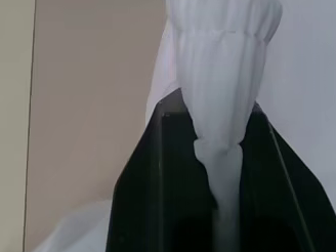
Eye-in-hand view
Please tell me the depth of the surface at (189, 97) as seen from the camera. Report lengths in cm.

6.7

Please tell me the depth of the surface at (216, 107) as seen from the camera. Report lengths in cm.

6.5

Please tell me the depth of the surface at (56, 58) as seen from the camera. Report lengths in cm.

29.9

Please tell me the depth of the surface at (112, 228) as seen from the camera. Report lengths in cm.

6.0

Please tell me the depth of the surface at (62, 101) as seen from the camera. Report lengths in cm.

28.4

